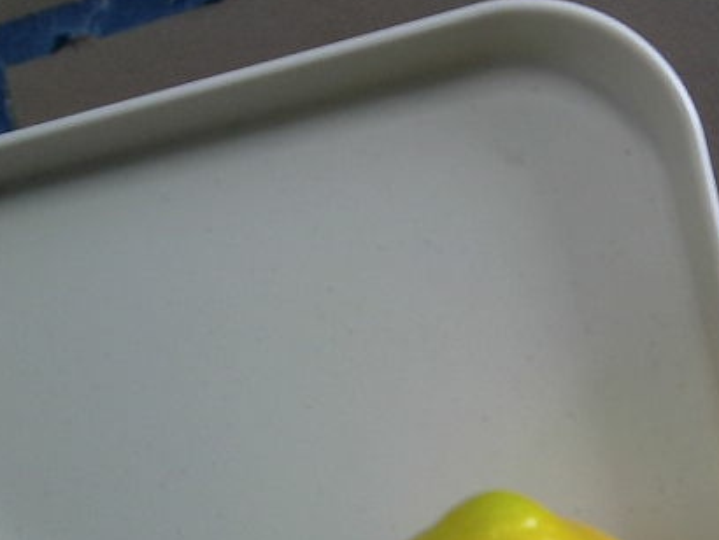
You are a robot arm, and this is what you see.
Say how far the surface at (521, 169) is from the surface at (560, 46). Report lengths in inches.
Around 1.0 inches, point to point.
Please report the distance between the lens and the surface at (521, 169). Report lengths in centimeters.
Somewhere near 16.2 centimeters.
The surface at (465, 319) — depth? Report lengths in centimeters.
The camera is 16.5 centimeters from the surface at (465, 319).
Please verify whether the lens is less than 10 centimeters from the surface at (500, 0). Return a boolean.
false
